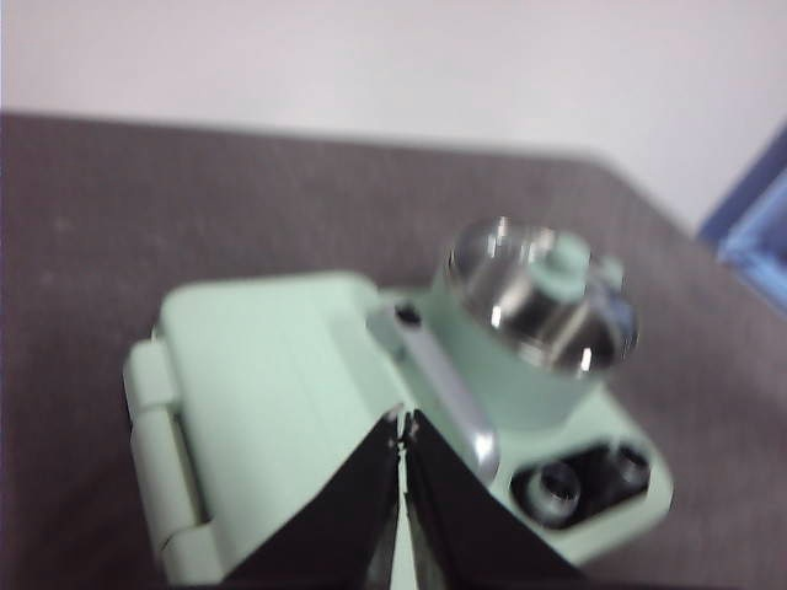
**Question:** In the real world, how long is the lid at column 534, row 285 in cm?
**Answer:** Approximately 15.3 cm.

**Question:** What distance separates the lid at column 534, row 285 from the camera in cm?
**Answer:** Approximately 43.3 cm.

